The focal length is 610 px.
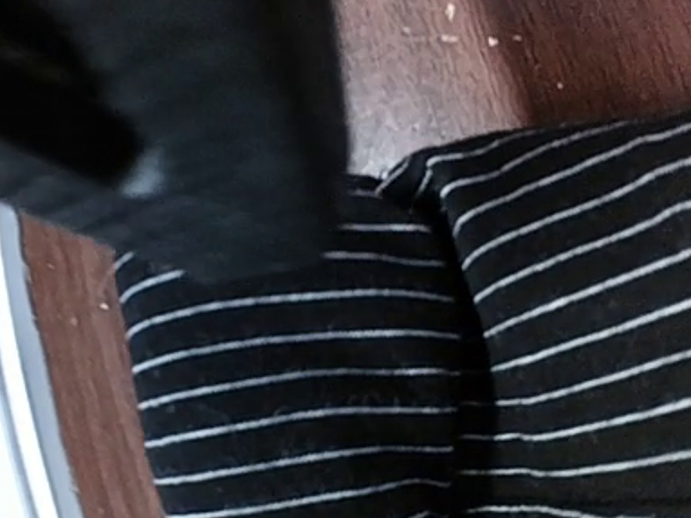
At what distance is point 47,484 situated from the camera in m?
0.16

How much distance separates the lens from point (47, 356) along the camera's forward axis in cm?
15.6

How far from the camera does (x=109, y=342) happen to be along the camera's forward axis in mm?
143

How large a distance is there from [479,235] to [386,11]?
0.179ft

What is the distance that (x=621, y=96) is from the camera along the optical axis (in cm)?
8.9

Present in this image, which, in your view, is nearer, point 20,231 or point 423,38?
point 423,38

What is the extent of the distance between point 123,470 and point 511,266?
115 mm

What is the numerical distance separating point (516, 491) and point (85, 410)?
0.12 m

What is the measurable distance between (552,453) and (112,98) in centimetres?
5.7

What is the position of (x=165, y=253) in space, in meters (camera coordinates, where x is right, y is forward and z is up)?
(-0.015, 0.051, 0.001)

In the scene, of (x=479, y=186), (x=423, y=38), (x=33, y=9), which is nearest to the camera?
(x=33, y=9)

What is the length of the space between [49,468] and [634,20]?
18.0 centimetres

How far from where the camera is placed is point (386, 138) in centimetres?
10.9

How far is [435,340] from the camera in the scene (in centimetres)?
7.4

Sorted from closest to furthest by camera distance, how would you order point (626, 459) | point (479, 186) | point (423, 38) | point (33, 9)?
point (33, 9)
point (626, 459)
point (479, 186)
point (423, 38)

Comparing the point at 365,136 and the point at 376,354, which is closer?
the point at 376,354

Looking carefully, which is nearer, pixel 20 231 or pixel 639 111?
pixel 639 111

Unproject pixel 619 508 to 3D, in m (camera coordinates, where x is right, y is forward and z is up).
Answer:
(0.030, 0.058, -0.026)

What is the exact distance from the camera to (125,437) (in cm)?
14.0

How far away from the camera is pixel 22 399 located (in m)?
0.16

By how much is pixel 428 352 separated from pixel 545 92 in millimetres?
50

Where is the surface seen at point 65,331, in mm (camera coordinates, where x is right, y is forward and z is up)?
(-74, 151, -19)

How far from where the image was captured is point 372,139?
11.0 cm
